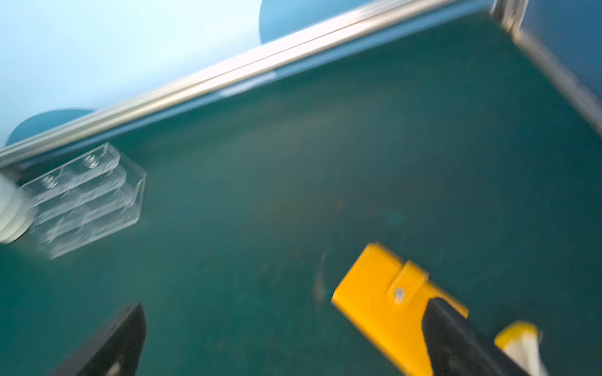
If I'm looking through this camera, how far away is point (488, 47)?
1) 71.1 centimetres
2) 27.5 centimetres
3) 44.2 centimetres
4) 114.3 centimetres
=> 3) 44.2 centimetres
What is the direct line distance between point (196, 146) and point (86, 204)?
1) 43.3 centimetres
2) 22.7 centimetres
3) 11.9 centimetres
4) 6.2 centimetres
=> 2) 22.7 centimetres
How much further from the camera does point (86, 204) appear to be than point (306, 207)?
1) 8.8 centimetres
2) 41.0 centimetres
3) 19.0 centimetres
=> 1) 8.8 centimetres
